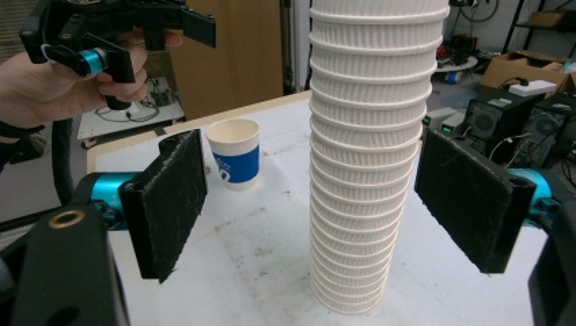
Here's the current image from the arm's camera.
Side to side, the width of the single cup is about 0.064 m.
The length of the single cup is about 0.105 m.
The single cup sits 0.415 m from the camera.
